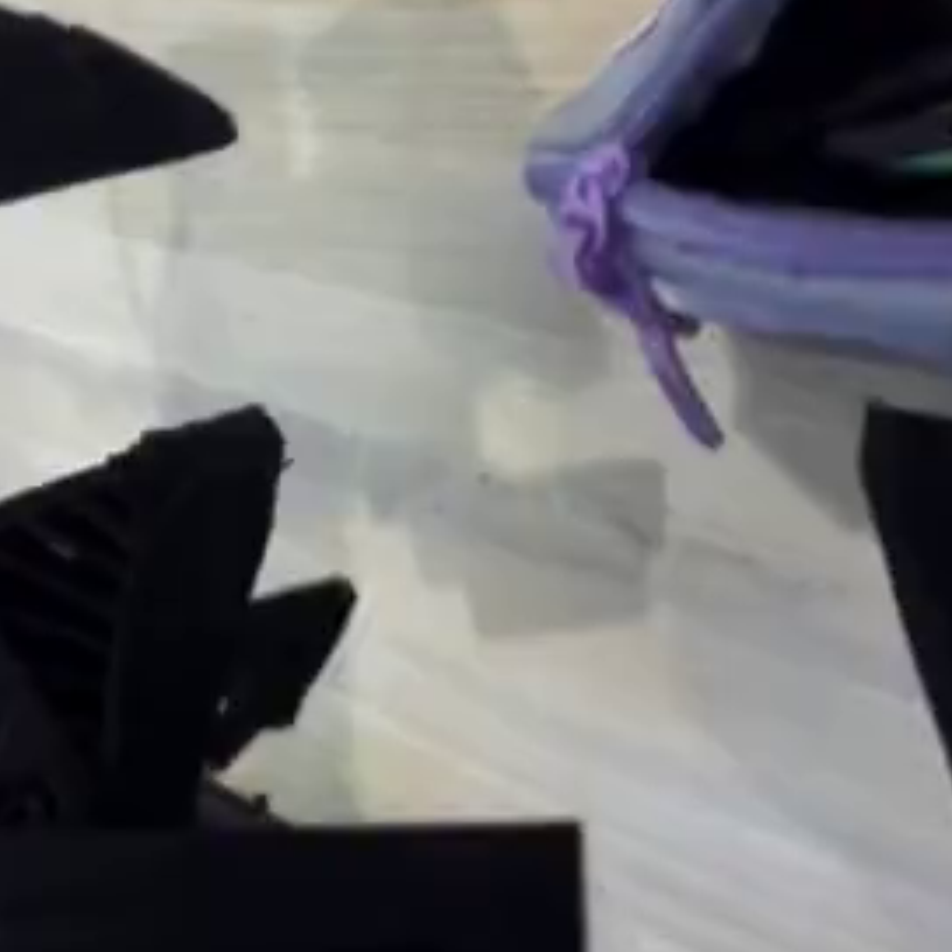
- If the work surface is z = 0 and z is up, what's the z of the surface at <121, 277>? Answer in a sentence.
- Relative to the work surface, the height of the surface at <121, 277> is 0.000 m.
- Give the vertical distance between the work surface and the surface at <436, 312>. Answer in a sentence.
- The surface at <436, 312> is 0.000 m above the work surface.
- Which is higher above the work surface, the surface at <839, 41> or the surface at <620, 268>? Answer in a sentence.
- The one that's higher is the surface at <620, 268>.
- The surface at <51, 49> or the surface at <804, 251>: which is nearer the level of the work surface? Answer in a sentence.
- The one that's lower is the surface at <804, 251>.
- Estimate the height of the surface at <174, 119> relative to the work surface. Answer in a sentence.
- The surface at <174, 119> is 0.108 m above the work surface.
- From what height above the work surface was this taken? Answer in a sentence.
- The lens's height over the work surface is 0.271 m.
